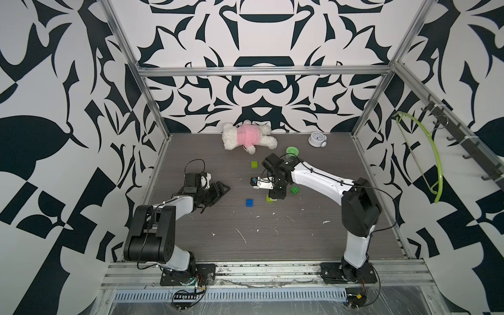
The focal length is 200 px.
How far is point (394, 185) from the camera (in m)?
0.945
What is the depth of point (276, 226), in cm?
87.5
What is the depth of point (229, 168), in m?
1.102
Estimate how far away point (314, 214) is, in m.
0.915
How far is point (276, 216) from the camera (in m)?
0.906
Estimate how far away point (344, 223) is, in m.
0.533
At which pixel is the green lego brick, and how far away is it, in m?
(294, 190), 0.968 m
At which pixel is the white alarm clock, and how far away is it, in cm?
(316, 139), 115.9 cm
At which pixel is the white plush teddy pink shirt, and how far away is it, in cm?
(249, 136), 109.6 cm
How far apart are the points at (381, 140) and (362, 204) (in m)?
0.667
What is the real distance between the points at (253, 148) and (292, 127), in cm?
31.5
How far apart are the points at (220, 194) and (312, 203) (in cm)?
43.9
